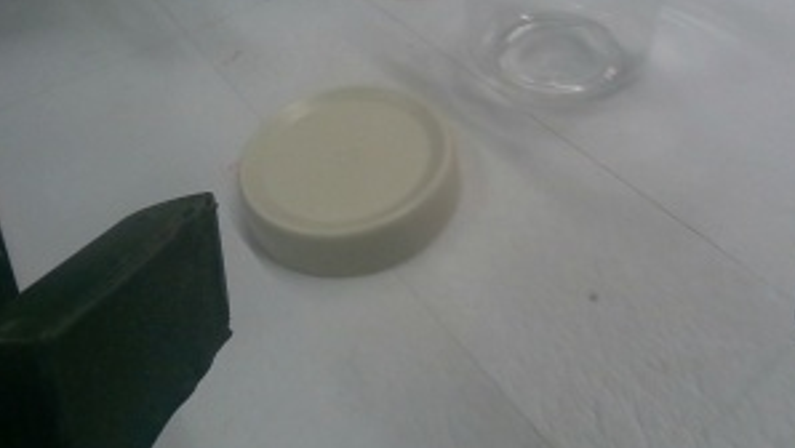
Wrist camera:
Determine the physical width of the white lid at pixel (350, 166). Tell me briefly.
The span of the white lid at pixel (350, 166) from edge to edge is 7.6 centimetres.

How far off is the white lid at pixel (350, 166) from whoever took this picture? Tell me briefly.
The camera sees the white lid at pixel (350, 166) at a depth of 21.5 centimetres.

